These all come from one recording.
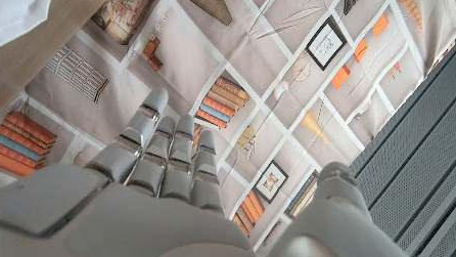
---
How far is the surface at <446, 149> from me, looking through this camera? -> approximately 1.34 m
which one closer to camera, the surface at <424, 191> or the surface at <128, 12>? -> the surface at <128, 12>
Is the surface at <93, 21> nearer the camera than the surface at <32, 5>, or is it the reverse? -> the surface at <32, 5>
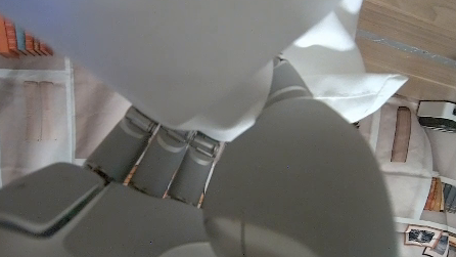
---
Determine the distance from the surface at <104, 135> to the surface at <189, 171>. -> approximately 0.54 m
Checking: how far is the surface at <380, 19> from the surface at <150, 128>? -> approximately 0.37 m
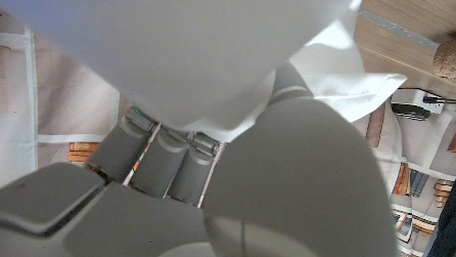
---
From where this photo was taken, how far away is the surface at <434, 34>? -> approximately 0.42 m
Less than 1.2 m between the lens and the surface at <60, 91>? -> yes
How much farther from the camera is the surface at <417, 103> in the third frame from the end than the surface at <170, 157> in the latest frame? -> 1.44 m
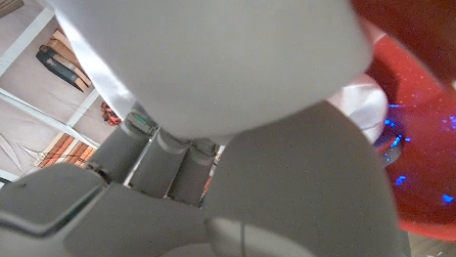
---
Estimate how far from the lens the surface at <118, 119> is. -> approximately 0.63 m
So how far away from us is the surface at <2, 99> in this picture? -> approximately 0.42 m
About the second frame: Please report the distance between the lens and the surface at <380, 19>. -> approximately 0.35 m
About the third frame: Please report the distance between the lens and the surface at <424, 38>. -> approximately 0.44 m
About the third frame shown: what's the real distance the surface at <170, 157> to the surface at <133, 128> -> approximately 0.02 m
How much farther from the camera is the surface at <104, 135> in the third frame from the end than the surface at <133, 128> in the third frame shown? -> 0.45 m
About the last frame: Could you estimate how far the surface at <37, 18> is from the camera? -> approximately 0.42 m
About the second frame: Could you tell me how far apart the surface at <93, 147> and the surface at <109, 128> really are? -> approximately 0.06 m
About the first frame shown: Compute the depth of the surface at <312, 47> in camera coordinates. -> approximately 0.71 m
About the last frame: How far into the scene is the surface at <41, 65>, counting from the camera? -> approximately 0.45 m
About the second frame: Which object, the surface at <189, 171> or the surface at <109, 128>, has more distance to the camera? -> the surface at <109, 128>
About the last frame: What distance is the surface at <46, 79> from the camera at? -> approximately 0.47 m
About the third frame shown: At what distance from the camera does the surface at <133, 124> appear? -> approximately 0.10 m
